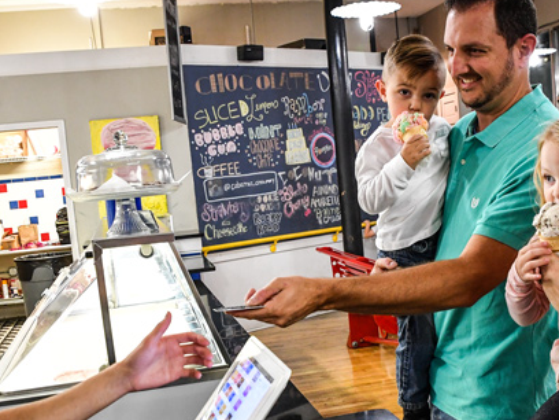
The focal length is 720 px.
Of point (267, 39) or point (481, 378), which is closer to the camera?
point (481, 378)

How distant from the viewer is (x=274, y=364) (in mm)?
1331

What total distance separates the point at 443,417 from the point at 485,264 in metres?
0.55

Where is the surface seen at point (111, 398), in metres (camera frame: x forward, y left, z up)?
(1.71, 0.40, -0.45)

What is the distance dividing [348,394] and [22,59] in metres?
4.91

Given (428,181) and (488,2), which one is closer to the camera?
(488,2)

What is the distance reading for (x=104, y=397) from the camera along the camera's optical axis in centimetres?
171

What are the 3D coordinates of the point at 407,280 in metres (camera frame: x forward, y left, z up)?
(1.72, -0.31, -0.17)

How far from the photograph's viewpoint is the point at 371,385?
5.49 m

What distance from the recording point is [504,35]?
76.8 inches

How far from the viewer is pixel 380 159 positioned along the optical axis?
3.30 metres

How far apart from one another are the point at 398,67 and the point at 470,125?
1.23 metres

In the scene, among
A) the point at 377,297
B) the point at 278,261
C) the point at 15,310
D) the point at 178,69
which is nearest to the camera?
the point at 377,297

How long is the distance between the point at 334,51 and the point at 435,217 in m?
4.96

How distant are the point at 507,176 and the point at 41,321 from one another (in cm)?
195

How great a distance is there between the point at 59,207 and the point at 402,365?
851 centimetres

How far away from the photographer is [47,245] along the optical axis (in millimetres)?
10261

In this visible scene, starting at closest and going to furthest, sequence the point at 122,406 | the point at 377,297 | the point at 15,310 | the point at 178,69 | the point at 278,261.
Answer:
the point at 377,297
the point at 122,406
the point at 178,69
the point at 278,261
the point at 15,310

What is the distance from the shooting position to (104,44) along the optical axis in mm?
10460

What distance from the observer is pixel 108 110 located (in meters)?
7.85

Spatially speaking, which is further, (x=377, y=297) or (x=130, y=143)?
(x=130, y=143)

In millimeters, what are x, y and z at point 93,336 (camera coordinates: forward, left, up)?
(2603, 666, -458)

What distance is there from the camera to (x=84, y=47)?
10407mm
